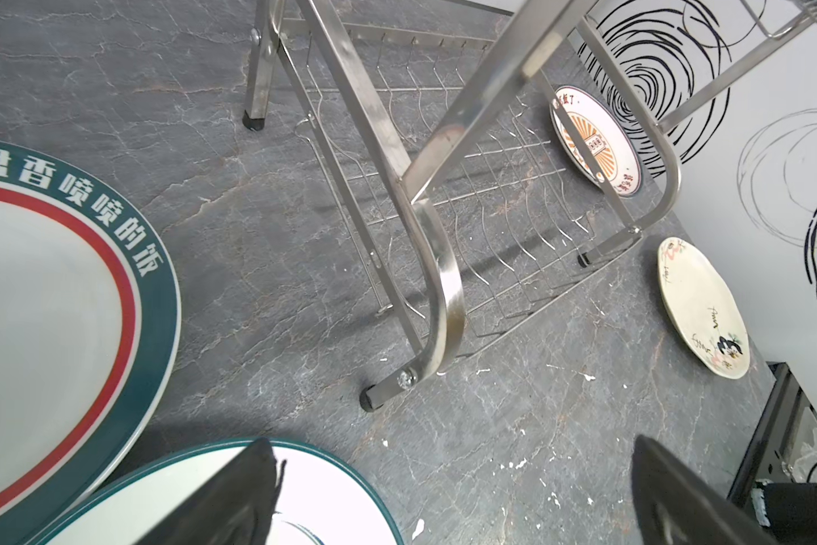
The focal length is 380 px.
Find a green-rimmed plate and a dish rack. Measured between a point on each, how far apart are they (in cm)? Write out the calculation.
Green-rimmed plate: at (49, 294), depth ≈ 20.0 cm
Dish rack: at (477, 223), depth ≈ 40.4 cm
Difference in the image plane ≈ 24.0 cm
Depth difference = 40.4 − 20.0 = 20.4 cm
Total distance = √(difference in the image plane² + depth difference²) = √(24.0² + 20.4²) = 31.5 cm
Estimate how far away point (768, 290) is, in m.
0.654
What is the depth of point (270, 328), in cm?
25.7
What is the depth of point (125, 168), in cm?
25.0
